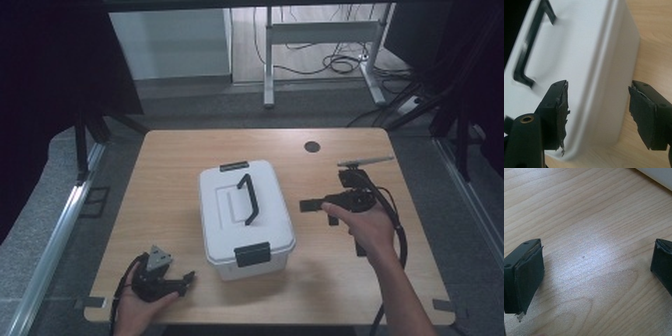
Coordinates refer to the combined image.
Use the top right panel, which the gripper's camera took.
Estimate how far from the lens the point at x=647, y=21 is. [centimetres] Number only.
29.8
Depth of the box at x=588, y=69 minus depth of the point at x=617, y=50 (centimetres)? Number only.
-4.1
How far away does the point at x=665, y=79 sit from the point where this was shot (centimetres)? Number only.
25.0
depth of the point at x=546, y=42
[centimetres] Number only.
22.1
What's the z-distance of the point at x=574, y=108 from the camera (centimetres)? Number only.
16.0
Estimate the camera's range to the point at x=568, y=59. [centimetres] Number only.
18.5
